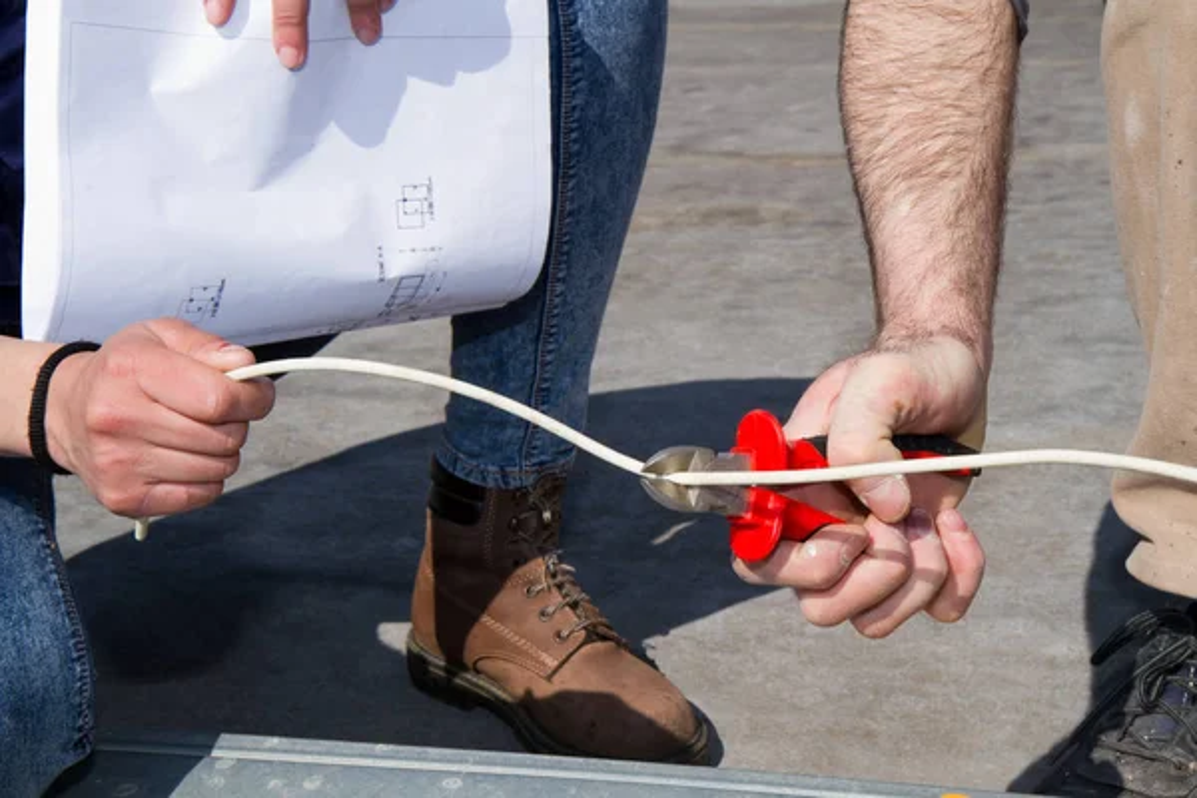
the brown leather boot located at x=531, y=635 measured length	0.27 m
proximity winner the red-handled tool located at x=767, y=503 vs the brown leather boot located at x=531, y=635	the red-handled tool
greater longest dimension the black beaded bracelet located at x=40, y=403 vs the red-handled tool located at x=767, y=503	the red-handled tool
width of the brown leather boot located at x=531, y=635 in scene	0.12 m
